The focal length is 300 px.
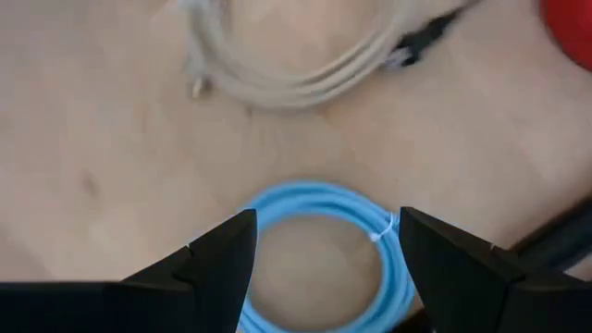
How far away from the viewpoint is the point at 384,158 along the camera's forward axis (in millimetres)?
205

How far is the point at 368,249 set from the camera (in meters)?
0.212

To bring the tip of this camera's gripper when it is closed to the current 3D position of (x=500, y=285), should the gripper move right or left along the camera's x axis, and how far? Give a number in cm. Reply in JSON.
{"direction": "right", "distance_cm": 3.0}

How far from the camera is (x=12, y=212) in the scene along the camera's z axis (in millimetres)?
222

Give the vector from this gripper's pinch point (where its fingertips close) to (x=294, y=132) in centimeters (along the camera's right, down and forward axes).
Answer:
(-1.2, -4.3, 9.6)

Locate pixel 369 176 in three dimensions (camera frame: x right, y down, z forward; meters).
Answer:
(0.050, 0.005, 0.207)

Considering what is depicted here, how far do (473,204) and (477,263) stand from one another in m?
0.162

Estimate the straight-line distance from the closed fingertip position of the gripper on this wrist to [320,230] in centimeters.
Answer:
10.7

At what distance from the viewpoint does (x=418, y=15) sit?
0.192 m

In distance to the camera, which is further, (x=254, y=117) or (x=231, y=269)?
(x=254, y=117)

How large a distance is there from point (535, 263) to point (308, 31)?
214mm

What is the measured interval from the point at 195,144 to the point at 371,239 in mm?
138

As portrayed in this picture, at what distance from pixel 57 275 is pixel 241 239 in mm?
228

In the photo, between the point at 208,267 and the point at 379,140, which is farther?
the point at 379,140

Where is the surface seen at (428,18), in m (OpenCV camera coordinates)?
(0.085, -0.097, 0.191)

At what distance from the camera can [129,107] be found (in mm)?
208

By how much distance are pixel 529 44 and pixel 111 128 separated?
0.287 meters

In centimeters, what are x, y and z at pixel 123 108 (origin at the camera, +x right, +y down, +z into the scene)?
(-12.1, -4.2, 20.8)

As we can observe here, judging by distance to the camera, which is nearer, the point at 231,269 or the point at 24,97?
the point at 231,269

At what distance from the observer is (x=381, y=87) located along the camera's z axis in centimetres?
19.9

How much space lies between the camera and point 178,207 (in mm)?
216

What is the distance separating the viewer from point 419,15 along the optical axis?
19.2 centimetres

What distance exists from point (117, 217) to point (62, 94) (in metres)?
0.095

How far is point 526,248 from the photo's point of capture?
200 mm

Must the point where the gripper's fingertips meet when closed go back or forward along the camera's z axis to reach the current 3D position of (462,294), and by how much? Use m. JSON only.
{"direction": "back", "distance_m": 0.039}
